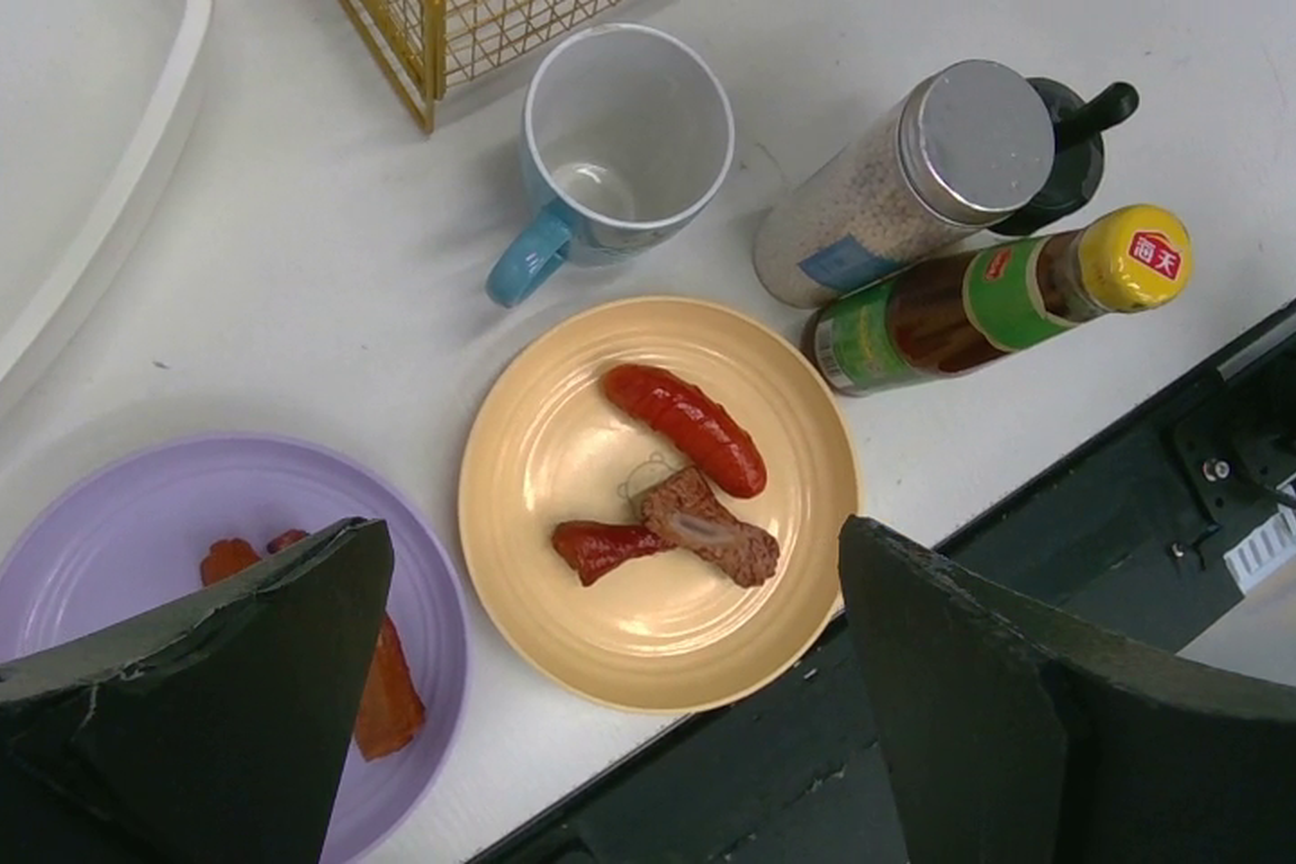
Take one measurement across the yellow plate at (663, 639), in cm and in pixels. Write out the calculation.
True size ≈ 19.6 cm
Opposite edges: (611, 704), (700, 303)
Apparent size = √((700 − 611)² + (704 − 303)²) = 411 px
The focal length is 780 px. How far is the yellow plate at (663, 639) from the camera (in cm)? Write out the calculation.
Distance from the camera = focal length × true size ÷ apparent size = 780 × 19.6 ÷ 411 = 37.2 cm
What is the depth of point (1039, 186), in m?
0.280
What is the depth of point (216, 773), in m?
0.088
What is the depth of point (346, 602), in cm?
12.8
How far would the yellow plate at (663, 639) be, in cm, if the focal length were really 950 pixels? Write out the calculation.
Distance from the camera = focal length × true size ÷ apparent size = 950 × 19.6 ÷ 411 = 45.3 cm
